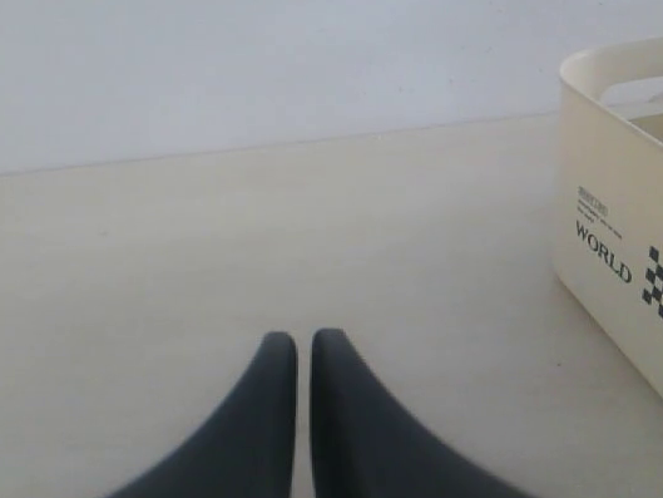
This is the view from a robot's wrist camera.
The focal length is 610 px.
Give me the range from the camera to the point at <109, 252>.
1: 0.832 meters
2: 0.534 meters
2
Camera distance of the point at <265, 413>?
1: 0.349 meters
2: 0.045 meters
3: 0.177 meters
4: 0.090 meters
4
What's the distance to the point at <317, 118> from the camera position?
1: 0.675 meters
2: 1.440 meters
1
